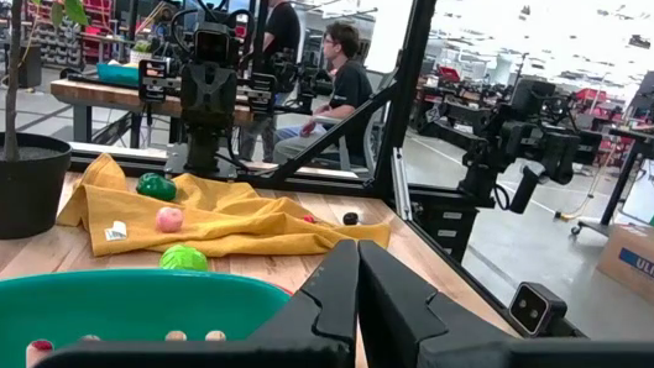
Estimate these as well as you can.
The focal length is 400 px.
Could you work out the distance between pixel (x=547, y=221) and pixel (x=204, y=267)? I need it in millimeters. No need to be exact.
Answer: roughly 4457 mm
Please give distance of pixel (x=126, y=245) from pixel (x=11, y=251). I need it in millimeters. No need to be exact.
Answer: roughly 112 mm
Depth of pixel (x=63, y=310) from the viewer? I need it in millimeters. No need to be exact.
Answer: roughly 240 mm
From where this photo was taken, how far away is pixel (x=537, y=217)? I need it in millimeters. No need to be exact.
Answer: roughly 4235 mm
How much further from the camera does pixel (x=547, y=221) appear to be than pixel (x=11, y=251)? I need it in millimeters. No need to be exact.
Answer: roughly 3726 mm
